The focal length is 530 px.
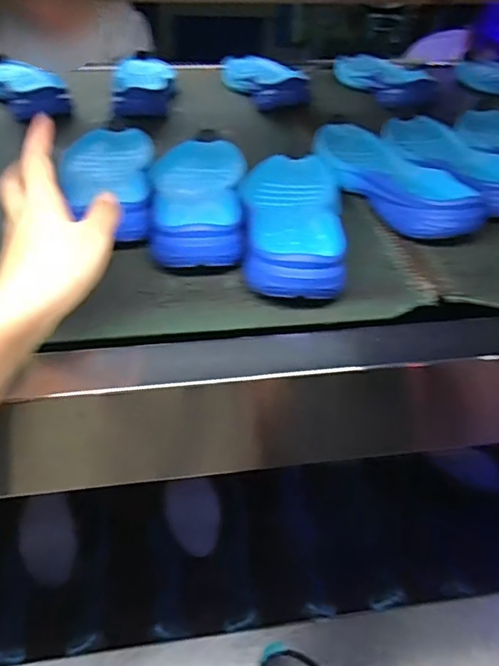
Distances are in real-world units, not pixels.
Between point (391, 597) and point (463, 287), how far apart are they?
47.3 cm

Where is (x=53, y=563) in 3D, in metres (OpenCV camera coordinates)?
(-0.258, 0.302, 0.700)

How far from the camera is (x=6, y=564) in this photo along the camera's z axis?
27.92 inches

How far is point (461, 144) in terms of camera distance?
0.619m

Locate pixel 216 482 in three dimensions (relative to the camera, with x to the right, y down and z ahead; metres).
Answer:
(-0.046, 0.213, 0.758)

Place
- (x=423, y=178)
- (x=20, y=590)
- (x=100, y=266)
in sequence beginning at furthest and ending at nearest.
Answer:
(x=20, y=590)
(x=423, y=178)
(x=100, y=266)

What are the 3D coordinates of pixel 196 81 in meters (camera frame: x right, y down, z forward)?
(-0.085, -0.401, 0.860)

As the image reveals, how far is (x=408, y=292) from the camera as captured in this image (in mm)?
423

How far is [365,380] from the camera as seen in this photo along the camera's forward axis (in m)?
0.709

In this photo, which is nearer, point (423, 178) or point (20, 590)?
point (423, 178)

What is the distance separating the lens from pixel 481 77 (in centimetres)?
89.2

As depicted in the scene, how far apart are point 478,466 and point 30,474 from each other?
0.629 metres

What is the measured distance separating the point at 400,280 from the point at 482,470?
0.418 metres

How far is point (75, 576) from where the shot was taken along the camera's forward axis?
0.695 metres

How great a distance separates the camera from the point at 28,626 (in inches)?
26.82

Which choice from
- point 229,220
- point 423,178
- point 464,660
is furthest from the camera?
point 464,660

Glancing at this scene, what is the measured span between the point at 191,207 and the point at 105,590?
50.9 centimetres

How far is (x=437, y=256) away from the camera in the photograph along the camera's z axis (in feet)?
1.546

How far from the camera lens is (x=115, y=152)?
58.8cm

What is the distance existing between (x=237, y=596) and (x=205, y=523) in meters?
0.105

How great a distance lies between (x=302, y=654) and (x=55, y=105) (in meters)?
0.739

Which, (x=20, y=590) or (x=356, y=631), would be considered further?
(x=20, y=590)

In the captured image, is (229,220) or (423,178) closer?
(229,220)
